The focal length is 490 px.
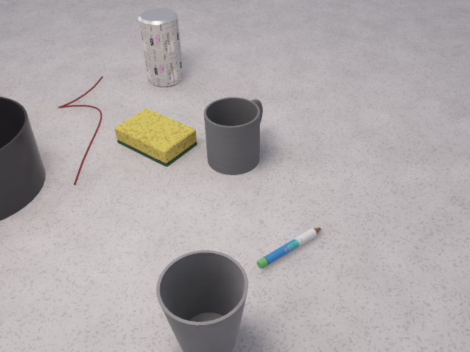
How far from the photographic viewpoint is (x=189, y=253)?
0.459 m

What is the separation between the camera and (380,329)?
1.591 feet

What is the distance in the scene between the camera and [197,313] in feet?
1.634

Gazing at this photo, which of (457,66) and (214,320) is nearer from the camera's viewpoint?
(214,320)

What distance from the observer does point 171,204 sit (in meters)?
0.634

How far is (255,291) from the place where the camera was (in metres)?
0.524

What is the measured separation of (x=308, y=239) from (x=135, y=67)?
0.538 meters

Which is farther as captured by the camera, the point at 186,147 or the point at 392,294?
the point at 186,147

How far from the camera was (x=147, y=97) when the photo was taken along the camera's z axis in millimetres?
847

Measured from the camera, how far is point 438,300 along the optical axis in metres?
0.510

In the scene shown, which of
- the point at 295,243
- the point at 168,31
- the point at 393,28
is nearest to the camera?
the point at 295,243

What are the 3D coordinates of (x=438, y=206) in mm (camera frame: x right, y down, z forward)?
(258, 39, 618)

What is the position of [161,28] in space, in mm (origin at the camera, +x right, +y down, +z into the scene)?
(-121, -242, 799)

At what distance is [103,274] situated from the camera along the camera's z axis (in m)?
0.548

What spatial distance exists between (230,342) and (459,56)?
756 millimetres

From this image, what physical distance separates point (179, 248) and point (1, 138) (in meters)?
0.342

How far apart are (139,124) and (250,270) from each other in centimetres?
30.5
